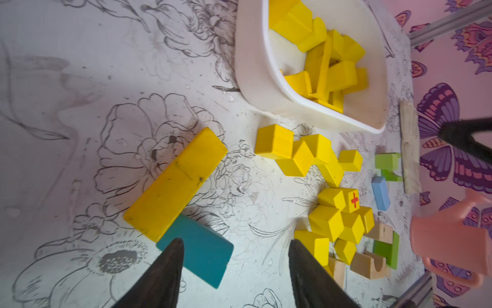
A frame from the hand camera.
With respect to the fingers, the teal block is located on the left.
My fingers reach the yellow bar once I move 0.049 m left, 0.006 m up and 0.051 m forward.
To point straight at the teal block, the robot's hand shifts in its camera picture down.
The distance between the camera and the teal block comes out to 0.134 m.
